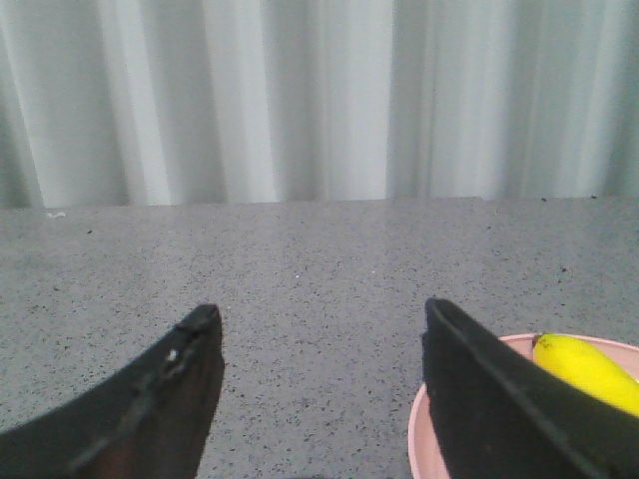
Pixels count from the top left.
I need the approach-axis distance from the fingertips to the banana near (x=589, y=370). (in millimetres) 134 millimetres from the fingertips.
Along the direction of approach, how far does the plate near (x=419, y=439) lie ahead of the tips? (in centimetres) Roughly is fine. Approx. 11 centimetres.
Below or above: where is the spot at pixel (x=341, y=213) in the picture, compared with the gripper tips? In the picture, the spot at pixel (x=341, y=213) is above the gripper tips.
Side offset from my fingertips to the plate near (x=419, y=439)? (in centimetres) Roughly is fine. About 6 centimetres to the right, I think.
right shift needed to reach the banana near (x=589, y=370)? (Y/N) Y
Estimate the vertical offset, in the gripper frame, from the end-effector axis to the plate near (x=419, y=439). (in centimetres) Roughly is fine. Move the gripper 13 centimetres down.
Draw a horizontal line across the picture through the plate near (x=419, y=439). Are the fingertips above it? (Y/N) Y.
